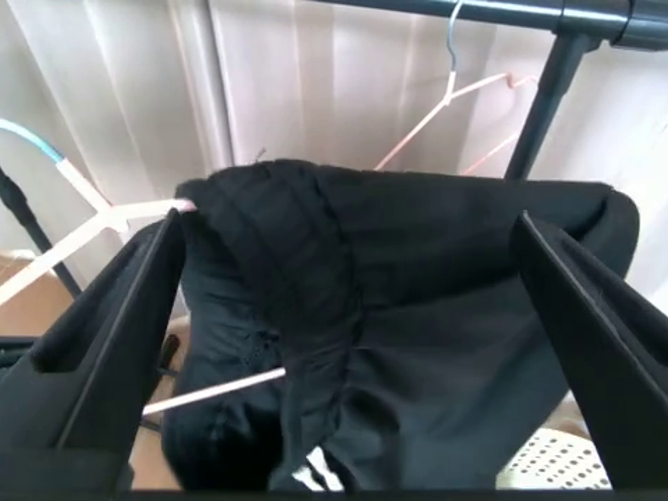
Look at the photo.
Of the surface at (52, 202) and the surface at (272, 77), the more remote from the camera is the surface at (52, 202).
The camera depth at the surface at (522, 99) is 610 millimetres.
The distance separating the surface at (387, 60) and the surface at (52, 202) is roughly 997 millimetres.
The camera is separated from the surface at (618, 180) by 664 millimetres.
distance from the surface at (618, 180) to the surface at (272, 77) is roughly 541 millimetres
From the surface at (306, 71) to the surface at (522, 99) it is 306 millimetres.
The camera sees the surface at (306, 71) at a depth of 667 millimetres.
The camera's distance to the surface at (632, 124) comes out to 597 millimetres.
